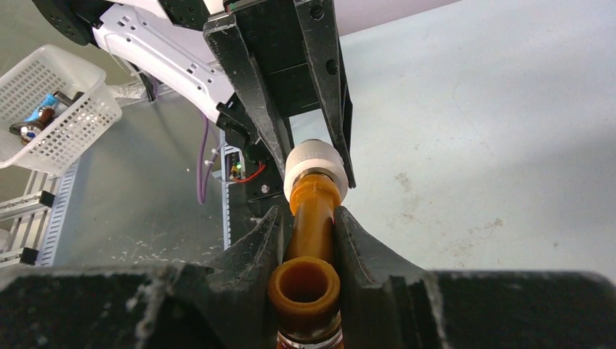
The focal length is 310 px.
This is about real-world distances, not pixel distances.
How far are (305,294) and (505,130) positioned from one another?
532mm

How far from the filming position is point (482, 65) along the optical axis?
1.918ft

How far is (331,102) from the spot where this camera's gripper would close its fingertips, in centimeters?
8.1

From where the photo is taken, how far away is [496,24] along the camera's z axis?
2.074ft

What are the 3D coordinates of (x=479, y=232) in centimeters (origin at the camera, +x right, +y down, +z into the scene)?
(23.9, 8.1, 44.0)

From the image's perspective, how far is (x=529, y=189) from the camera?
0.455m

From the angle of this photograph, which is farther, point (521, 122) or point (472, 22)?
point (472, 22)

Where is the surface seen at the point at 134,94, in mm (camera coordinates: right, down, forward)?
(-421, -192, 743)

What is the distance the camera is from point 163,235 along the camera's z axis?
544 mm

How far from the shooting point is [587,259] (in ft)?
1.299

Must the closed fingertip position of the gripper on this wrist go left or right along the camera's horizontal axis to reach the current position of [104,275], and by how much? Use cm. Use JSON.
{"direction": "left", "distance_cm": 2.2}

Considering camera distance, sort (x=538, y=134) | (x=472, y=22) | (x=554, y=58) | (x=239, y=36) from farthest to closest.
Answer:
1. (x=472, y=22)
2. (x=554, y=58)
3. (x=538, y=134)
4. (x=239, y=36)

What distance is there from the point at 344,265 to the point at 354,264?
0.011 m

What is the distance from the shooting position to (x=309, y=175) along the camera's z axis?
16.5 cm

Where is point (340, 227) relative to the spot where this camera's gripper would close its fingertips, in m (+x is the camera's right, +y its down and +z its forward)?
(0.012, 0.001, -0.034)

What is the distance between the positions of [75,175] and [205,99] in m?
0.430

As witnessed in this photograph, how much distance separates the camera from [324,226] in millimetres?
125

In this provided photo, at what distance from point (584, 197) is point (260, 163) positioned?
1.618 ft

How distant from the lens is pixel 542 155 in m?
0.475

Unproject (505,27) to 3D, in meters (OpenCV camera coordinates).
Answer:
(0.393, -0.297, 0.622)

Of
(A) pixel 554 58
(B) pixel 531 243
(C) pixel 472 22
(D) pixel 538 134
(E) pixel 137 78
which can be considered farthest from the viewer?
(E) pixel 137 78

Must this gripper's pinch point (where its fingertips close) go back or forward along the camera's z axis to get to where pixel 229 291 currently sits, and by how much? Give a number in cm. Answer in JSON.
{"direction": "back", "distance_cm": 9.7}

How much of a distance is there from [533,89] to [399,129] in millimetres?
239

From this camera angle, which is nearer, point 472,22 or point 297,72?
point 297,72

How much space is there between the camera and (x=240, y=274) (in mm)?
74

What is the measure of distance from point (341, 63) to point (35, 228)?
72.6 cm

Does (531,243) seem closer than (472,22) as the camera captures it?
Yes
